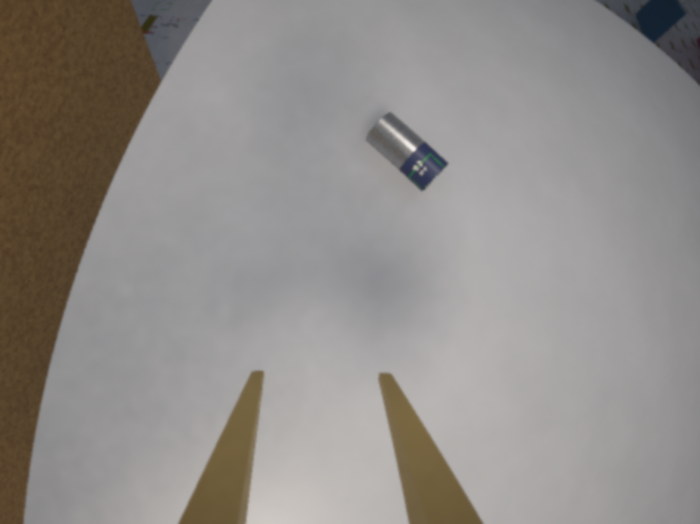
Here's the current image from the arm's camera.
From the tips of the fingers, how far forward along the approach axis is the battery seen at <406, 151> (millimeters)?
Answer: 109mm.
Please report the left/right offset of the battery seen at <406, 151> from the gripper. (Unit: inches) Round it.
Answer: 2in right.
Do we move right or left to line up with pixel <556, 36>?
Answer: Right.
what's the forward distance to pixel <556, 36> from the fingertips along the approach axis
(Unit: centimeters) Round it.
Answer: 24cm.
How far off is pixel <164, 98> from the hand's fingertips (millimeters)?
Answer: 223mm.
